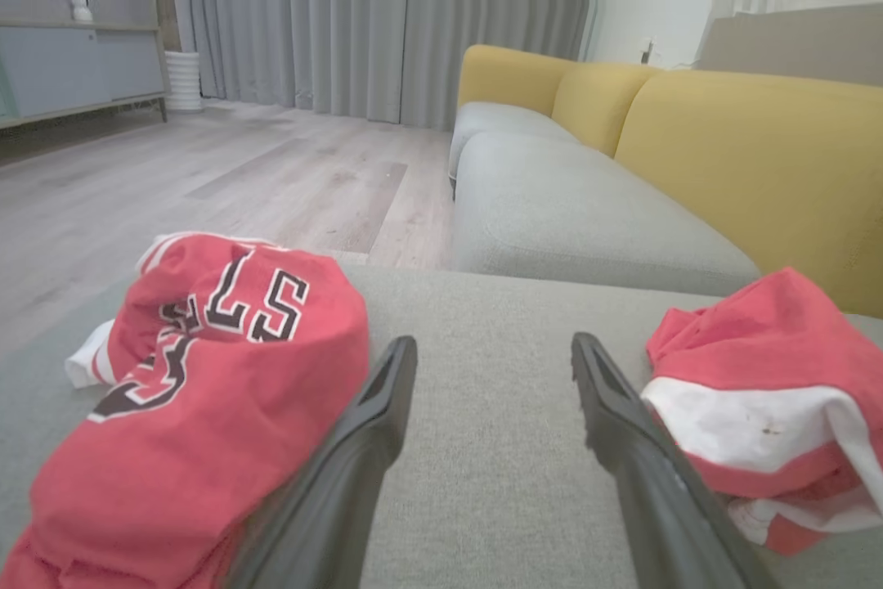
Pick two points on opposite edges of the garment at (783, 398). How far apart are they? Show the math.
True size ≈ 13.6 cm
Opposite edges: (713, 305), (878, 524)
Apparent size = √((878 − 713)² + (524 − 305)²) = 274 px
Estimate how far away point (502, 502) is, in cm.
21.7
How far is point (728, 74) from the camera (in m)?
1.093
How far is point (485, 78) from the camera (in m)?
2.637
